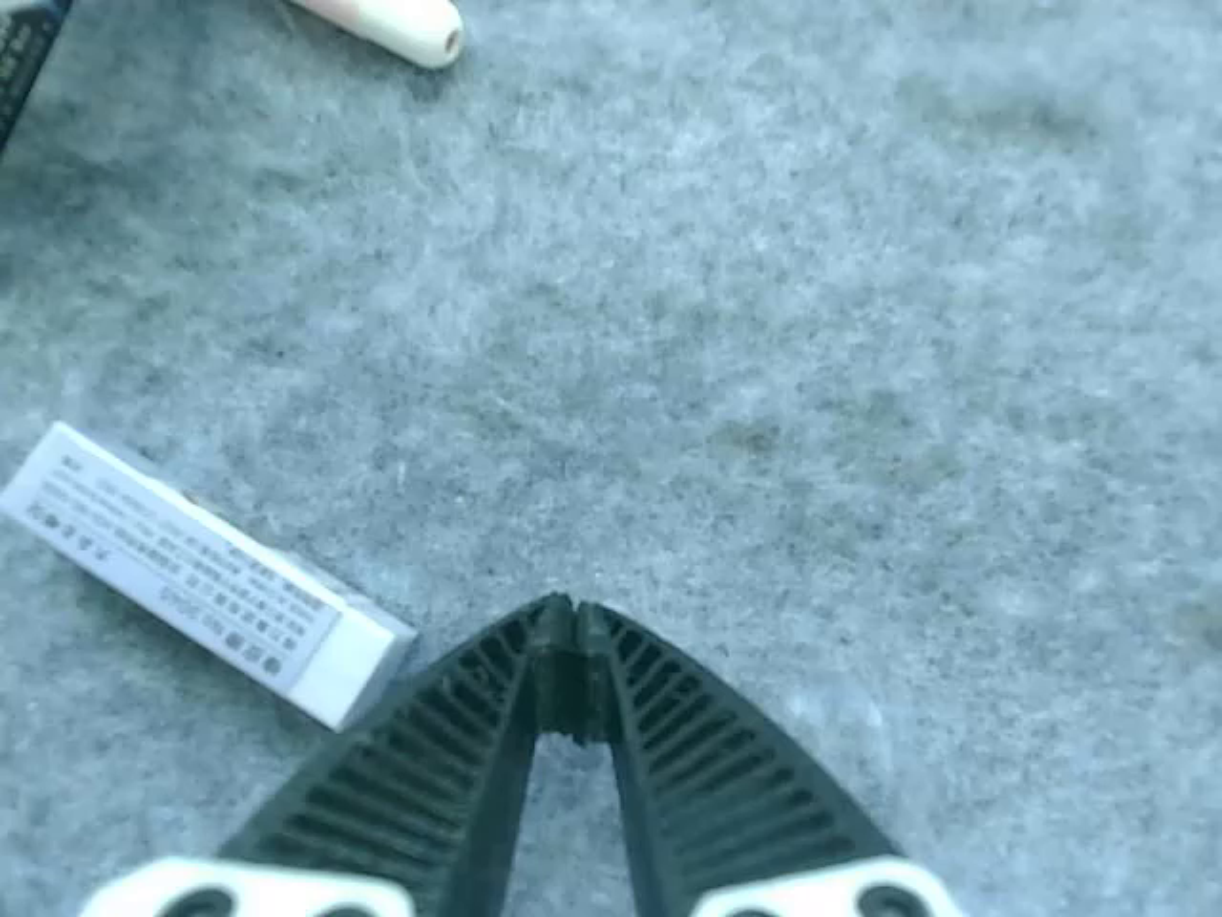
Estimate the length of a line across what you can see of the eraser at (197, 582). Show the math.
Physical span ≈ 1.6 cm
Endpoints: (170, 626), (232, 528)
Span in the image = √((232 − 170)² + (626 − 528)²) = 116 px
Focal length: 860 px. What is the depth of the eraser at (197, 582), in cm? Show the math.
Depth = focal length × physical span ÷ span in the image = 860 × 1.6 ÷ 116 = 11.9 cm
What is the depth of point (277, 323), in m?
0.142
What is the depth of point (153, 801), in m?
0.132
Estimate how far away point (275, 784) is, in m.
0.132
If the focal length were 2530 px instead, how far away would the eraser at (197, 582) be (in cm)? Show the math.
Depth = focal length × physical span ÷ span in the image = 2530 × 1.6 ÷ 116 = 34.9 cm
